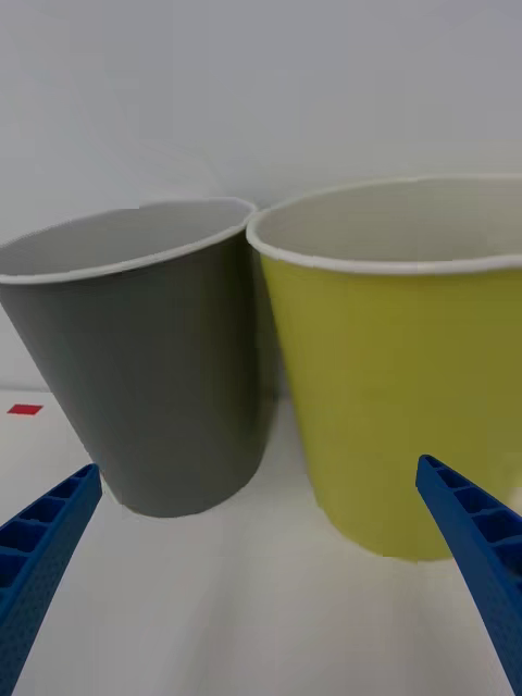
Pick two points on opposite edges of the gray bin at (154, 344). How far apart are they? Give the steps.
Real size: about 27.9 cm
Edge pixels: (122, 211), (150, 515)
Size in pixels = sqrt((150 - 122)^2 + (515 - 211)^2) = 305 px
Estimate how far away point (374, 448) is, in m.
0.249
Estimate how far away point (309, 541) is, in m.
0.330
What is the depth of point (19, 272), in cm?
33.5
